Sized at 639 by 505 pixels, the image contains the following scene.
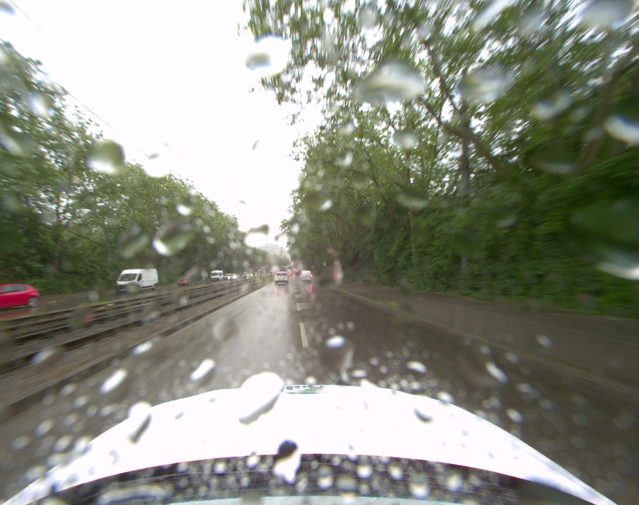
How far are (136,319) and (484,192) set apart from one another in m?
15.9

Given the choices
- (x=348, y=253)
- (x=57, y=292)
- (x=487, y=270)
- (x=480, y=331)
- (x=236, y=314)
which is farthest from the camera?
(x=348, y=253)

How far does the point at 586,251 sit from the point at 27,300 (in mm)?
25852

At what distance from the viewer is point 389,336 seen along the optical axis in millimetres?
7021

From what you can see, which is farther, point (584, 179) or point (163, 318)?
point (163, 318)

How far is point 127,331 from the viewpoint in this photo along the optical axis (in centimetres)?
740

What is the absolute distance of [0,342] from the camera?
19.8ft

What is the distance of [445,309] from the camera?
10.7 meters

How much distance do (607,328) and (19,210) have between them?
33.0m

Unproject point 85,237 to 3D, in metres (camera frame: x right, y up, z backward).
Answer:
(-35.85, 2.31, -43.27)

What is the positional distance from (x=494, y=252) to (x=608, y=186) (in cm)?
570

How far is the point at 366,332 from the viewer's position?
757 cm

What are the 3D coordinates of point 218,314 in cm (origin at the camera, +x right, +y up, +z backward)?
(-383, -231, -1086)

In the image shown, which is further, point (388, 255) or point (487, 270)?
point (388, 255)

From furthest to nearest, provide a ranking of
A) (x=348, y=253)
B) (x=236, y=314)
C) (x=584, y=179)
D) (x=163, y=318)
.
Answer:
1. (x=348, y=253)
2. (x=236, y=314)
3. (x=163, y=318)
4. (x=584, y=179)

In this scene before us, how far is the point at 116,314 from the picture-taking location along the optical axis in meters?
10.5

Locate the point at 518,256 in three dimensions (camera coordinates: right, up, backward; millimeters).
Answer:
(7279, -162, -11708)

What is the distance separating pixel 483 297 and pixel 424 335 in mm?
6810

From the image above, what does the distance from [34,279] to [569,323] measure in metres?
33.3

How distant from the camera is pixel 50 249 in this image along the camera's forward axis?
23.4 metres

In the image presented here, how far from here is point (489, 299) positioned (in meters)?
12.4

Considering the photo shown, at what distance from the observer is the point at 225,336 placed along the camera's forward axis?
277 inches

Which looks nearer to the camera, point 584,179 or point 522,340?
point 522,340
